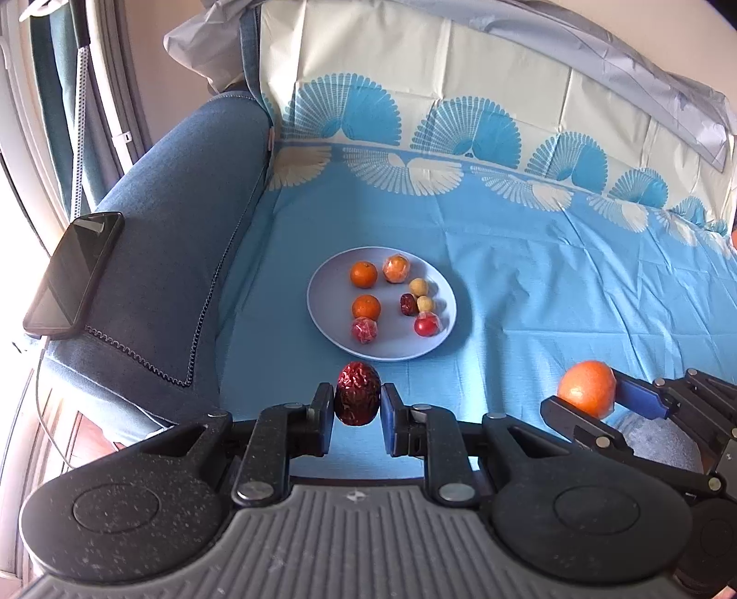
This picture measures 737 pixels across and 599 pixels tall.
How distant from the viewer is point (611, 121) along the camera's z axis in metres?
0.59

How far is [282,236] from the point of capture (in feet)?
1.70

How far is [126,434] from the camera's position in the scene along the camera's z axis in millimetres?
308

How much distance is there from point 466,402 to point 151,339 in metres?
0.33

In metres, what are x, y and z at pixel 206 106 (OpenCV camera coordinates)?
(-0.308, -0.406, 0.557)

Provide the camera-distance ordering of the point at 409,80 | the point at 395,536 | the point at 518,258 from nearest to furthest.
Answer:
the point at 395,536, the point at 518,258, the point at 409,80

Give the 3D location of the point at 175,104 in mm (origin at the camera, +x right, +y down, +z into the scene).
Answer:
(-531, -588, 762)

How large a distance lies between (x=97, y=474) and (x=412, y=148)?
760 millimetres

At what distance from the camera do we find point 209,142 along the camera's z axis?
0.46m

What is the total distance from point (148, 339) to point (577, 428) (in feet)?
1.06

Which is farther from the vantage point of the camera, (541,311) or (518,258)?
(518,258)

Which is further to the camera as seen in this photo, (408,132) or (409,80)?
(408,132)

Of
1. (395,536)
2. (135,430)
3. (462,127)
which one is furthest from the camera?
(462,127)

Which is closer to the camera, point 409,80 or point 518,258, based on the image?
point 518,258

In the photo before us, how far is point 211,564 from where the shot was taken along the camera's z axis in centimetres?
3.8

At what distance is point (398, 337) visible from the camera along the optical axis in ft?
1.35

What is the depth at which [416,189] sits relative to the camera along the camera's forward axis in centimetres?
64.1

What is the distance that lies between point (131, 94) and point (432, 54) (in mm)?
811

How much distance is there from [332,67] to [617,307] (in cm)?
70.0

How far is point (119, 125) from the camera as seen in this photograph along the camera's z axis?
561mm

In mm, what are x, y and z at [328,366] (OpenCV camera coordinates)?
(-34, 66, 383)

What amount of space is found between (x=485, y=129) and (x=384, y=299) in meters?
0.50

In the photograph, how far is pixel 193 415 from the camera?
0.28 metres
